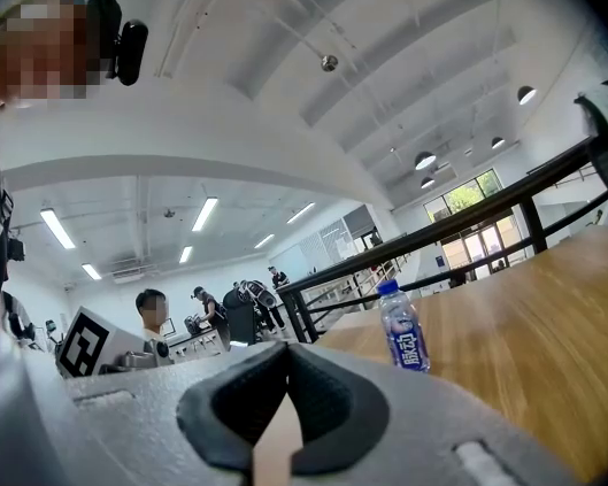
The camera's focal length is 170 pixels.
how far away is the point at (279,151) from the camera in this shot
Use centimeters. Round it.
The camera is 213 centimeters from the point at (279,151).
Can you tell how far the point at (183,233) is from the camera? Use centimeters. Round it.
It's roughly 435 centimeters from the lens.
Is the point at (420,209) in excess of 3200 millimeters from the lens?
yes
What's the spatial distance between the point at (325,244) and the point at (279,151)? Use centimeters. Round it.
Roughly 364 centimeters.
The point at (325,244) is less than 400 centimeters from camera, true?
no
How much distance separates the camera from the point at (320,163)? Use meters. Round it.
2.86 meters or so.
